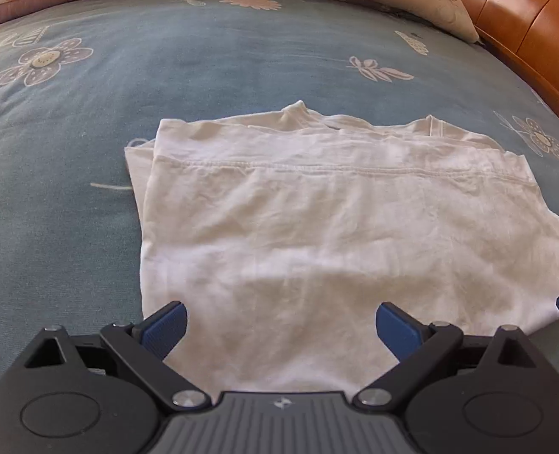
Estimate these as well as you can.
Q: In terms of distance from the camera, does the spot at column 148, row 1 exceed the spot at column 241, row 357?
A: yes
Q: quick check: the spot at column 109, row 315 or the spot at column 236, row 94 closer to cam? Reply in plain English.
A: Going with the spot at column 109, row 315.
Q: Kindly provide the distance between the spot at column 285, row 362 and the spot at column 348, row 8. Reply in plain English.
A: Best guess: 842 millimetres.
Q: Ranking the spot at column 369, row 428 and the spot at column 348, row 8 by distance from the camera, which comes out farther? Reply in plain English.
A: the spot at column 348, row 8
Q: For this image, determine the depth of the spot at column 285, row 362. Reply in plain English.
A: About 171 millimetres.
